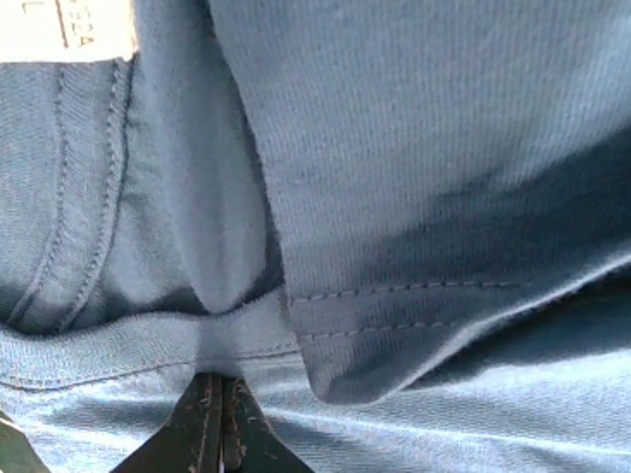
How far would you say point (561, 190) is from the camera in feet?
0.312

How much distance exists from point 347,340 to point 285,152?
3.8 cm

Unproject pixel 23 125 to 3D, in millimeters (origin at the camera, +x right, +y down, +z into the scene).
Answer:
(-41, -16, 92)

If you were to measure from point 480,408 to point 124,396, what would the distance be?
0.234 feet

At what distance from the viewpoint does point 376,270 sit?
0.108 m

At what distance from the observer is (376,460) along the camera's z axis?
15.8cm

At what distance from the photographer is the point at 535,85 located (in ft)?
0.272

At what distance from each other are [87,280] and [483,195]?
0.218 feet

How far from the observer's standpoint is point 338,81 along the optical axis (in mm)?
85

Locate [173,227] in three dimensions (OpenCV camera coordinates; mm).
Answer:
(-22, -1, 102)

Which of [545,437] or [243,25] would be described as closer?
[243,25]

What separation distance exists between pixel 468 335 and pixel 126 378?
6.6 cm

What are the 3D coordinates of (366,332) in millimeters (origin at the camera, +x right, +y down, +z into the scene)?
(8, 16, 114)

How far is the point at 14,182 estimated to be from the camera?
0.100 meters

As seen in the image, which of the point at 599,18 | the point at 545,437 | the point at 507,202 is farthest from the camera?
the point at 545,437

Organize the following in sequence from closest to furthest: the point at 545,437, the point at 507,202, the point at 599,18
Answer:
the point at 599,18, the point at 507,202, the point at 545,437

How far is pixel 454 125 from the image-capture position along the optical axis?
0.288 feet

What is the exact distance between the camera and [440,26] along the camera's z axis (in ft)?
0.258

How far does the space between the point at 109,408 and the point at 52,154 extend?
0.066m

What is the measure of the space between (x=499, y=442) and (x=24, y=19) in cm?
12.0

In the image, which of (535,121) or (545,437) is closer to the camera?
(535,121)

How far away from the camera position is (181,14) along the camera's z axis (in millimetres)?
78
